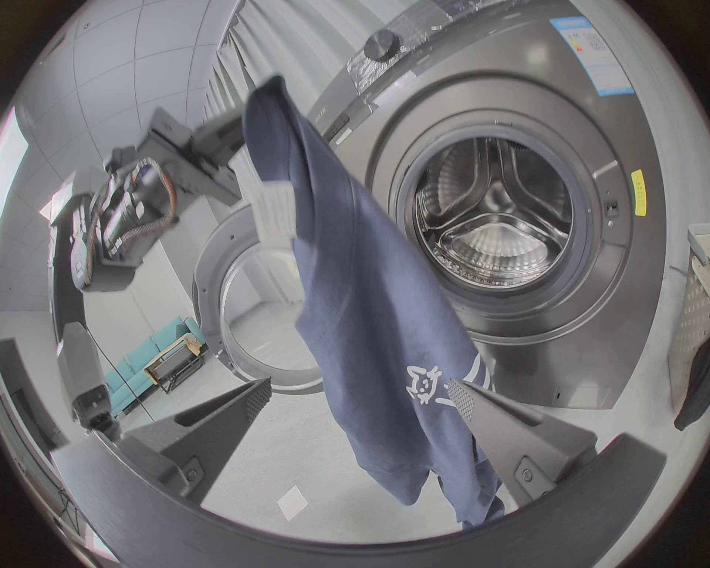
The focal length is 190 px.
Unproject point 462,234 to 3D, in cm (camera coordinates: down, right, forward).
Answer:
(-15.5, 34.1, 55.8)

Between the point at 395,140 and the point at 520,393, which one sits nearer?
the point at 395,140

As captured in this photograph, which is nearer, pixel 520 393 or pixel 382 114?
pixel 382 114

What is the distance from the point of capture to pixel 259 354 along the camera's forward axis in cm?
38.4

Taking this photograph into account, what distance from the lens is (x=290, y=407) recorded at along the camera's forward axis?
75.6cm

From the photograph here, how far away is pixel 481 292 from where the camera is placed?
1.197 feet

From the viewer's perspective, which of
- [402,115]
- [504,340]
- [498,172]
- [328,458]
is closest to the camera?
[402,115]

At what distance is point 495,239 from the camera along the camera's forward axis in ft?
1.59

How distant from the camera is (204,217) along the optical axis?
3215mm

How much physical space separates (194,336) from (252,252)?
117.84 inches

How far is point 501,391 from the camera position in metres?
0.37

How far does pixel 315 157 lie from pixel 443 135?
23.6cm

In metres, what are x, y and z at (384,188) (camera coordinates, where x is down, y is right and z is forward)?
(-0.181, 0.054, 0.342)

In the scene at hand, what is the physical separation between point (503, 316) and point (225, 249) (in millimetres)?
538

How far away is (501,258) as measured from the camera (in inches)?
18.99

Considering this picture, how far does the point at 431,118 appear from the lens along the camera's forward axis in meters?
0.22

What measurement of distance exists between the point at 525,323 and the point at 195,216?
15.716ft

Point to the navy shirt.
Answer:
[355,289]
